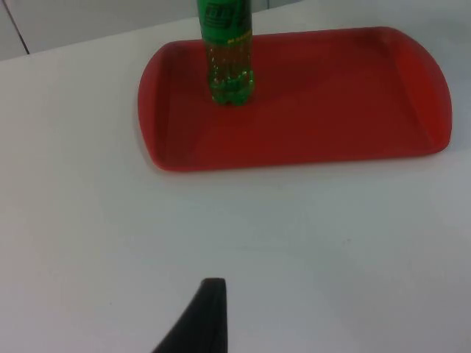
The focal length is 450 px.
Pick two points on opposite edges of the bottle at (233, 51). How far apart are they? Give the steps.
Actual size: about 5.3 cm
Opposite edges: (206, 53), (250, 51)
Size in pixels = sqrt((250 - 206)^2 + (53 - 51)^2) = 44 px
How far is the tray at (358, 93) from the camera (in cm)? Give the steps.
Actual size: about 37.7 cm
Opposite edges: (139, 108), (447, 88)
Size in pixels = sqrt((447 - 139)^2 + (108 - 88)^2) = 309 px
Distance from the camera = focal length * actual size / size in pixels = 450 * 37.7 / 309 = 54.9 cm
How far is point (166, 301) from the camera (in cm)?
42.1
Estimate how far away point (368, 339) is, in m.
0.392
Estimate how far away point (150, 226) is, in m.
0.476
